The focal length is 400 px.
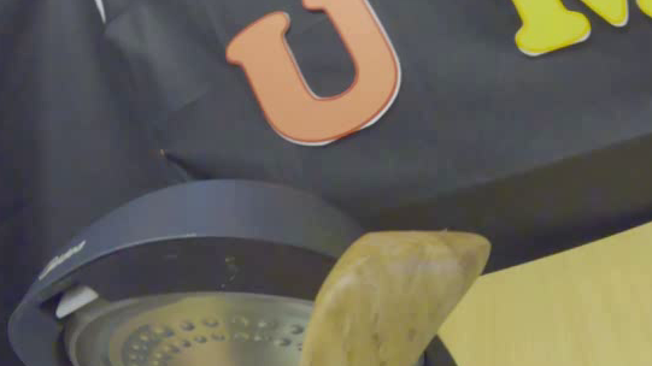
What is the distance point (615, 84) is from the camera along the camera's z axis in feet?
1.534

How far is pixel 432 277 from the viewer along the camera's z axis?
0.271ft

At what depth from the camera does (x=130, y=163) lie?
80.1 centimetres

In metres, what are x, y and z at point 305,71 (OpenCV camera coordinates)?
(-0.038, -0.240, 0.719)

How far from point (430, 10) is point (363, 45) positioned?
13.6 centimetres

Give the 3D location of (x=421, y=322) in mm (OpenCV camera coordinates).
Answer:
(22, 35, 82)

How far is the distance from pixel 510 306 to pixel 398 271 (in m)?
0.544

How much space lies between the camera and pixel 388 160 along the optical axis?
705mm

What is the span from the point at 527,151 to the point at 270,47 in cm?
51.0

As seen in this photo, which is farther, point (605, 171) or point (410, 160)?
point (410, 160)

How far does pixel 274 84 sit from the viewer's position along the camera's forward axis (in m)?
0.757

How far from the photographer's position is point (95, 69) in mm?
781

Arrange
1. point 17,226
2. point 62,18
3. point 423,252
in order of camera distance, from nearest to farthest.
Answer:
point 423,252, point 17,226, point 62,18

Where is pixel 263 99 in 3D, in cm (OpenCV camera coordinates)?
(-12.4, -19.5, 77.9)

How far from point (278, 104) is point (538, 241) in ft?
1.856

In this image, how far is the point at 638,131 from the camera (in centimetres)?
47.0

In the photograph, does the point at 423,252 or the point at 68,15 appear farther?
the point at 68,15

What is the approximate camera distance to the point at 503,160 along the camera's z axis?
0.605 meters

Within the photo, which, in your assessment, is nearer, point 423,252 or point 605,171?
point 423,252

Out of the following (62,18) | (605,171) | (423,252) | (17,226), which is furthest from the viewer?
(62,18)

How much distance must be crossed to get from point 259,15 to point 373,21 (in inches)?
9.22

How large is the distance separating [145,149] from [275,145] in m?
0.304

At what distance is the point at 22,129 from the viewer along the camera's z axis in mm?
654
